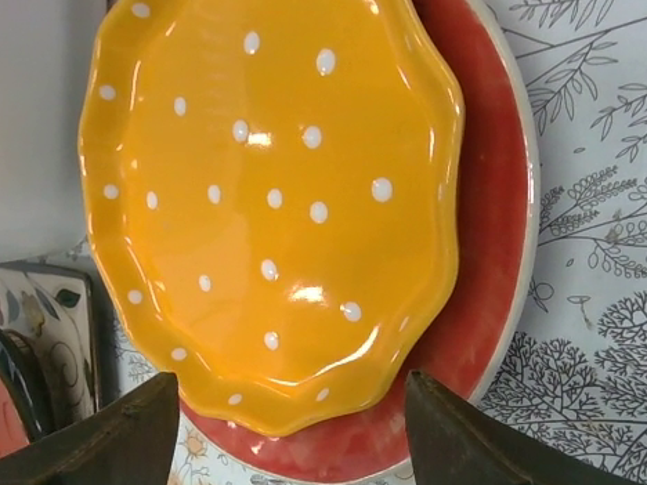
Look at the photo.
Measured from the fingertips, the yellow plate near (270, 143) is 10.3 cm away.
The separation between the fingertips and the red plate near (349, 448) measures 7.2 cm.
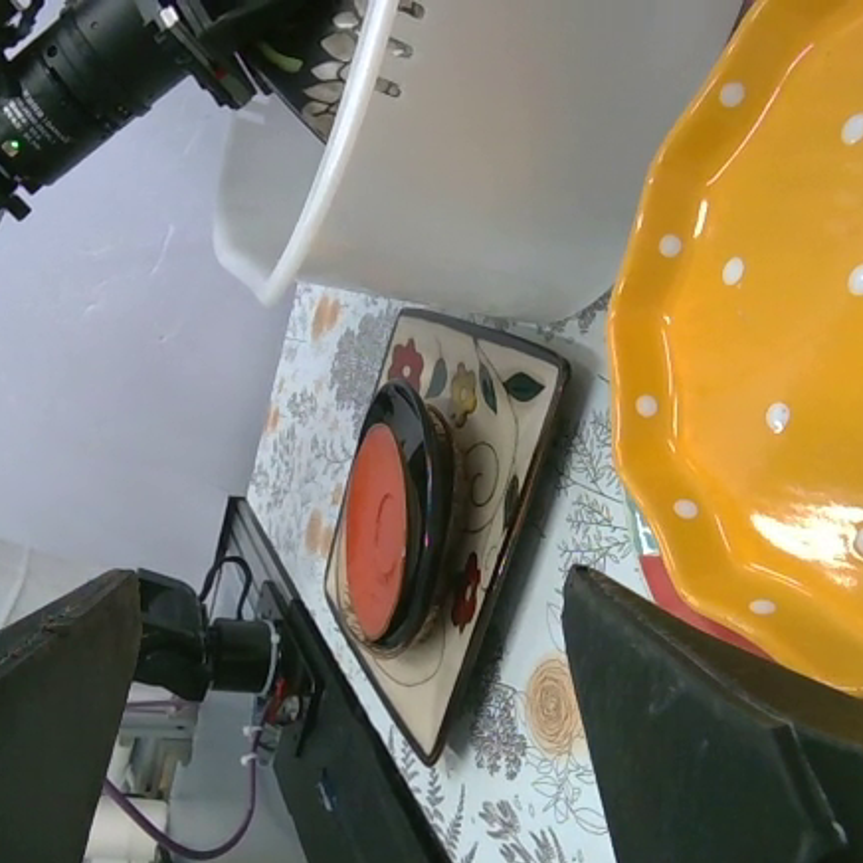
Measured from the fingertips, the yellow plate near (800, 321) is 15.4 cm away.
